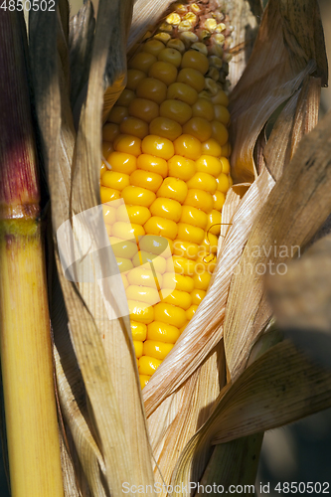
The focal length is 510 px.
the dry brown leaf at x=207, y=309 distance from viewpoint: 14.3 cm
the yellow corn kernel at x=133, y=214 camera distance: 14.5 cm
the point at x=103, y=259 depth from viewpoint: 12.3 cm
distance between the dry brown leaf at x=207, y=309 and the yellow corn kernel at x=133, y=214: 3.4 cm
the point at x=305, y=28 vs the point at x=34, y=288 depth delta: 2.4 cm
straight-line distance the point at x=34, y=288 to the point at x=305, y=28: 10.9 cm
